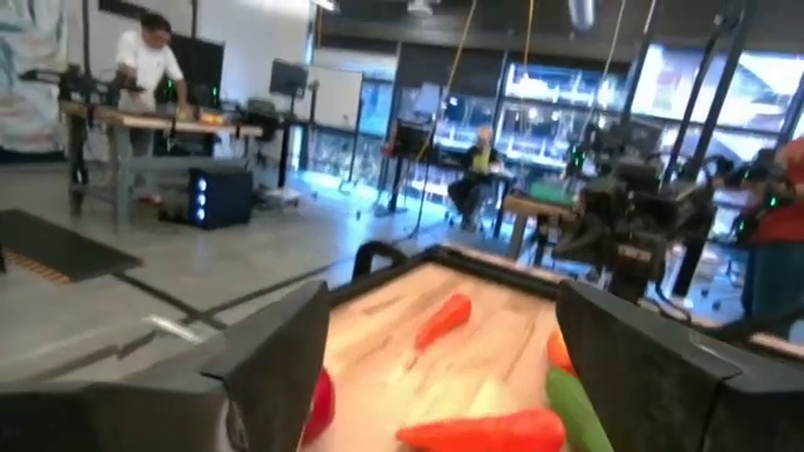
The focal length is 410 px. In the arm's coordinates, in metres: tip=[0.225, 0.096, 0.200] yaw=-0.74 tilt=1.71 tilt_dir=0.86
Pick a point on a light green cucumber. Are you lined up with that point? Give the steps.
Light green cucumber: at (570, 403)
Going straight down, the gripper lands: below the picture
Offset right in the picture ~ 0.181 m
Offset up in the picture ~ 0.241 m
Picture right, in the arm's axes = (cos(yaw), sin(yaw)) = (cos(-0.74), sin(-0.74)) = (0.738, -0.674)
Picture up, in the arm's axes = (-sin(yaw), cos(yaw)) = (0.674, 0.738)
Move = offset right * picture right + offset up * picture up = 0.181 * (0.738, -0.674) + 0.241 * (0.674, 0.738) = (0.296, 0.056) m
Target = tip + move = (0.225, 0.096) + (0.296, 0.056) = (0.521, 0.152) m
Length of the move = sqrt(0.296**2 + 0.056**2) = 0.301 m
Lined up (within 0.02 m)? 0.301 >= 0.02, so no
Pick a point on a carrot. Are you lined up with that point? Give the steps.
Carrot: at (529, 431)
Going straight down, the gripper lands: below the picture
Offset right in the picture ~ 0.127 m
Offset up in the picture ~ 0.196 m
Picture right, in the arm's axes = (cos(yaw), sin(yaw)) = (cos(-0.74), sin(-0.74)) = (0.738, -0.674)
Picture up, in the arm's axes = (-sin(yaw), cos(yaw)) = (0.674, 0.738)
Move = offset right * picture right + offset up * picture up = 0.127 * (0.738, -0.674) + 0.196 * (0.674, 0.738) = (0.226, 0.059) m
Target = tip + move = (0.225, 0.096) + (0.226, 0.059) = (0.451, 0.155) m
Length of the move = sqrt(0.226**2 + 0.059**2) = 0.234 m
Lined up (within 0.02 m)? 0.234 >= 0.02, so no
